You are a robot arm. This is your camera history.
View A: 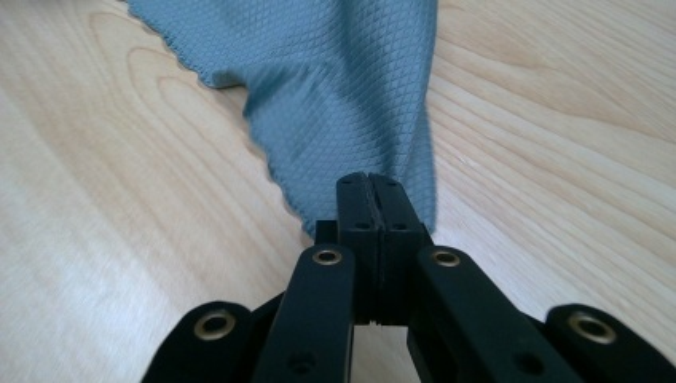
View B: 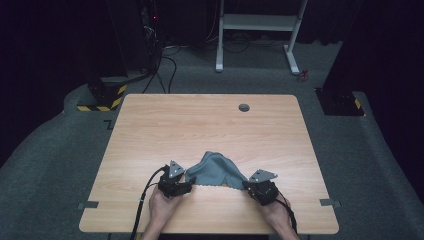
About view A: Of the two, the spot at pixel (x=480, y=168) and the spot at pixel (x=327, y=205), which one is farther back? The spot at pixel (x=480, y=168)
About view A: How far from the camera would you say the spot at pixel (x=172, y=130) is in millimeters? 130 millimeters
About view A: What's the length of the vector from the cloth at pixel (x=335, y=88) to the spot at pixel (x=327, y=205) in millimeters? 48 millimeters
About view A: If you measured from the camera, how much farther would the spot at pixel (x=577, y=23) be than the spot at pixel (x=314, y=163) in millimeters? 59 millimeters
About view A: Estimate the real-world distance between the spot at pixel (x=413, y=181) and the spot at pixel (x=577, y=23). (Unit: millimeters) 138 millimeters
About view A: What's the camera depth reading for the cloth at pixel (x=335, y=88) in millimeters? 127 millimeters
